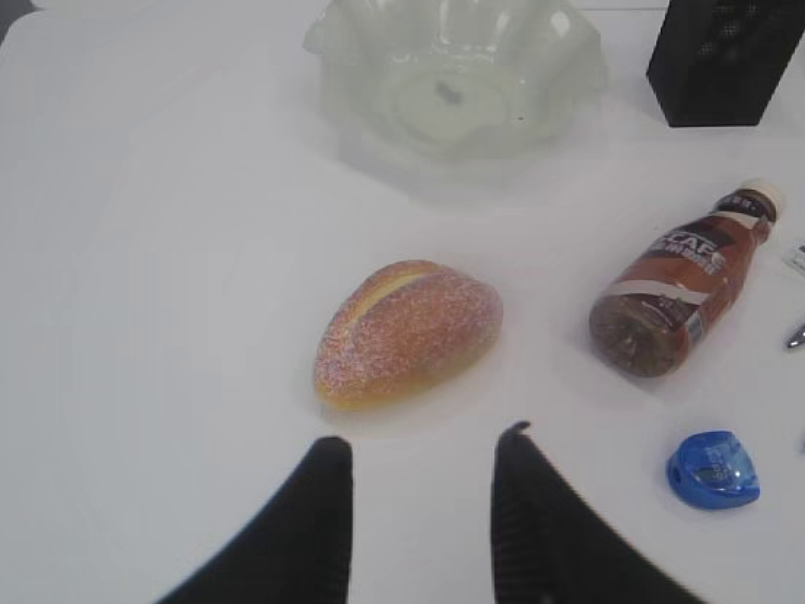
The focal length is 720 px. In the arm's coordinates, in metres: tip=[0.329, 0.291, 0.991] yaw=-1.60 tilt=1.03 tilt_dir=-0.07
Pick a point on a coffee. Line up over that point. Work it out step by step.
Coffee: at (686, 282)
Spot straight below the gripper: below the picture
Gap right in the picture ≈ 0.156 m
Gap up in the picture ≈ 0.198 m
Picture right, in the arm's axes = (cos(yaw), sin(yaw)) = (cos(-1.60), sin(-1.60)) = (-0.029, -1.000)
Picture up, in the arm's axes = (-sin(yaw), cos(yaw)) = (1.000, -0.029)
Move = gap right · picture right + gap up · picture up = 0.156 · (-0.029, -1.000) + 0.198 · (1.000, -0.029) = (0.193, -0.162) m
Target = tip + move = (0.329, 0.291) + (0.193, -0.162) = (0.522, 0.129) m
Distance to move = √(0.193² + (-0.162)²) = 0.252 m
Lined up already (within 0.02 m)? 0.252 ≥ 0.02, so no
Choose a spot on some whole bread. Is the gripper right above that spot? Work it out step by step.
Whole bread: at (406, 333)
Spot straight below the gripper: below the picture
Gap right in the picture ≈ 0.006 m
Gap up in the picture ≈ 0.156 m
Picture right, in the arm's axes = (cos(yaw), sin(yaw)) = (cos(-1.60), sin(-1.60)) = (-0.029, -1.000)
Picture up, in the arm's axes = (-sin(yaw), cos(yaw)) = (1.000, -0.029)
Move = gap right · picture right + gap up · picture up = 0.006 · (-0.029, -1.000) + 0.156 · (1.000, -0.029) = (0.156, -0.011) m
Target = tip + move = (0.329, 0.291) + (0.156, -0.011) = (0.485, 0.280) m
Distance to move = √(0.156² + (-0.011)²) = 0.156 m
Lined up (within 0.02 m)? 0.156 ≥ 0.02, so no
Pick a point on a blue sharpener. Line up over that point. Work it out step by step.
Blue sharpener: at (713, 467)
Spot straight below the gripper: below the picture
Gap right in the picture ≈ 0.165 m
Gap up in the picture ≈ 0.111 m
Picture right, in the arm's axes = (cos(yaw), sin(yaw)) = (cos(-1.60), sin(-1.60)) = (-0.029, -1.000)
Picture up, in the arm's axes = (-sin(yaw), cos(yaw)) = (1.000, -0.029)
Move = gap right · picture right + gap up · picture up = 0.165 · (-0.029, -1.000) + 0.111 · (1.000, -0.029) = (0.106, -0.168) m
Target = tip + move = (0.329, 0.291) + (0.106, -0.168) = (0.435, 0.123) m
Distance to move = √(0.106² + (-0.168)²) = 0.199 m
Lined up already (within 0.02 m)? 0.199 ≥ 0.02, so no
